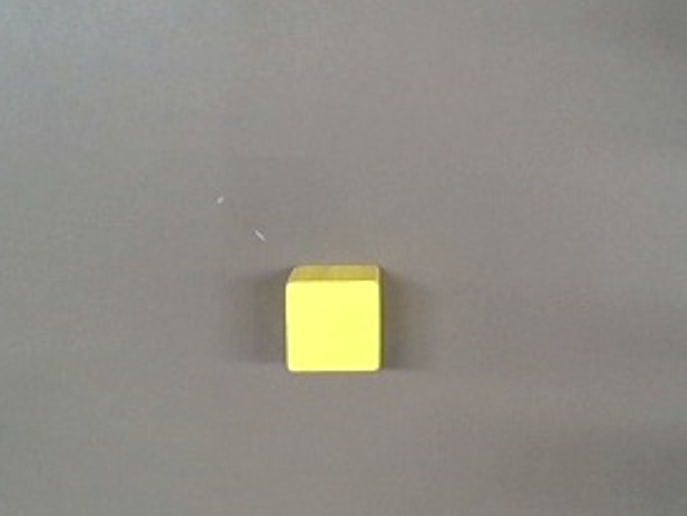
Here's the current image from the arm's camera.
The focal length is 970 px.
In three-dimensional space, how far apart are pixel (683, 414) and the block @ (334, 321)?
My estimate is 0.221m.
In three-dimensional space, how far apart are pixel (585, 58) and pixel (58, 291)?
My estimate is 0.331m.
In three-dimensional space, how far apart are pixel (567, 404) and pixel (144, 502)?
My estimate is 0.263m.
In three-dimensional space, how far apart are pixel (502, 494) and pixel (384, 324)?
My estimate is 0.128m.
What distance separates pixel (683, 414) from the camera?
The depth is 0.570m.
Is the block @ (334, 321) nearer than 1m to the camera or not? True or false?
True.
Camera distance of pixel (144, 502)?
0.595m, roughly.
depth of pixel (502, 494)
Roughly 0.584m from the viewpoint.
